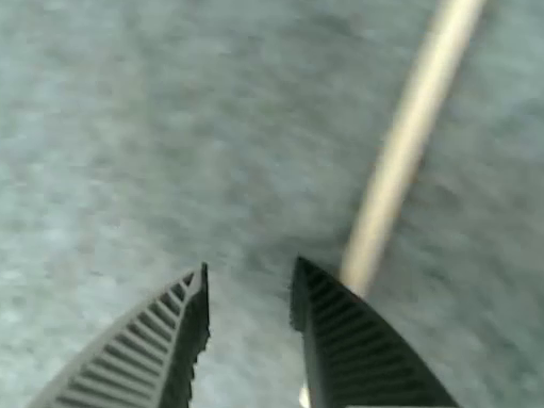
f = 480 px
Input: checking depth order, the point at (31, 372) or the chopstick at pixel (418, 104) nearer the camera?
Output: The chopstick at pixel (418, 104) is closest.
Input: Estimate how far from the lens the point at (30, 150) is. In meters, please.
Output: Its depth is about 0.128 meters.
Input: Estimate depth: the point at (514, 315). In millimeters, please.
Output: Its depth is about 116 millimeters.
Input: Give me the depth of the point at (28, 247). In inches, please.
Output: Close to 5.2 inches.
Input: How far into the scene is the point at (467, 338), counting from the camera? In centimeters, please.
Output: The point at (467, 338) sits about 11.8 centimeters away.
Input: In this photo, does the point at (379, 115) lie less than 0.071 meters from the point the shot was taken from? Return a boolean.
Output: False
